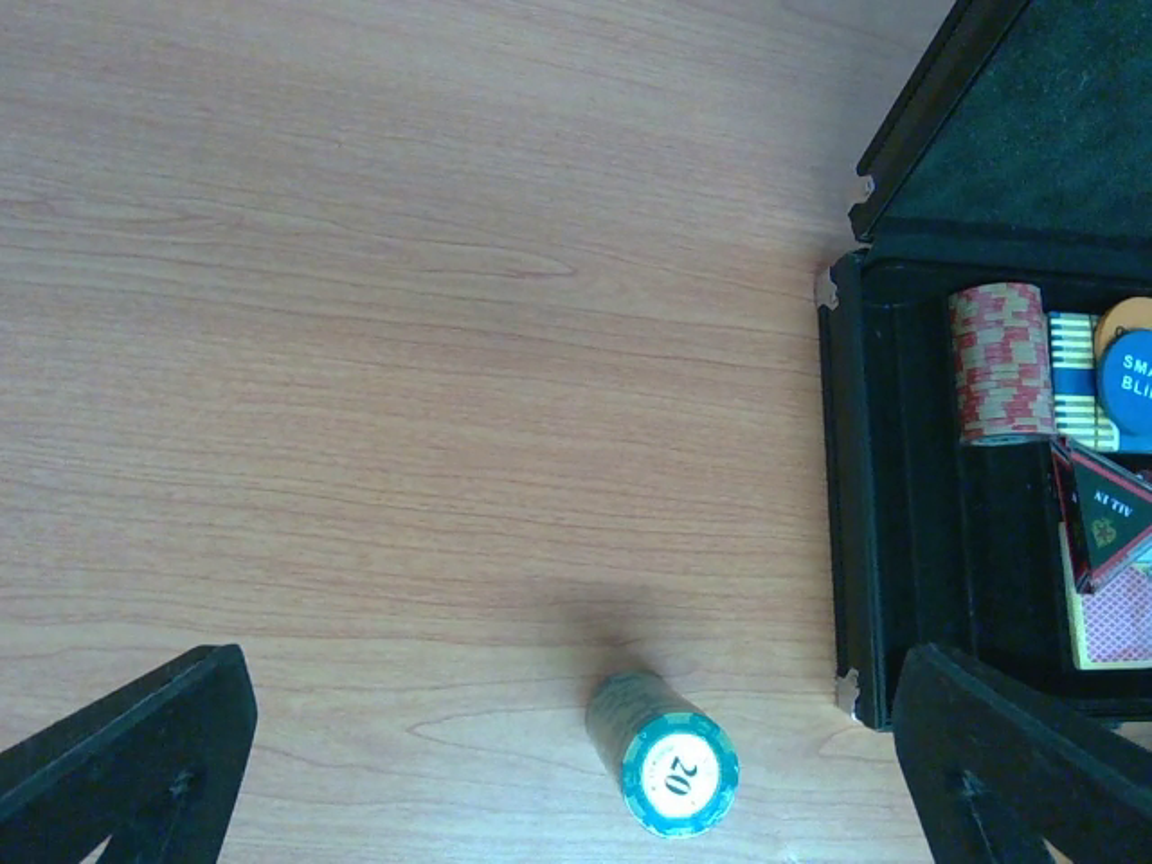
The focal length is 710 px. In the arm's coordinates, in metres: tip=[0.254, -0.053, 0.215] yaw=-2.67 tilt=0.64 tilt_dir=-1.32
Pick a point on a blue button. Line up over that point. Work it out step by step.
Blue button: pixel (1125, 368)
Spot straight below the gripper: (491, 610)
Gap right in the picture: about 0.281 m
Gap up in the picture: about 0.107 m
Picture right, in the arm's axes = (cos(yaw), sin(yaw)) = (cos(-2.67), sin(-2.67)) = (-0.891, -0.454)
Picture up, in the arm's axes = (-sin(yaw), cos(yaw)) = (0.454, -0.891)
Move = gap right * picture right + gap up * picture up = 0.281 * (-0.891, -0.454) + 0.107 * (0.454, -0.891) = (-0.202, -0.223) m
Goal = tip + move = (0.254, -0.053) + (-0.202, -0.223) = (0.052, -0.276) m
Length of the move = sqrt((-0.202)^2 + (-0.223)^2) = 0.301 m
Lined up before moving (within 0.02 m)? 0.301 >= 0.02, so no
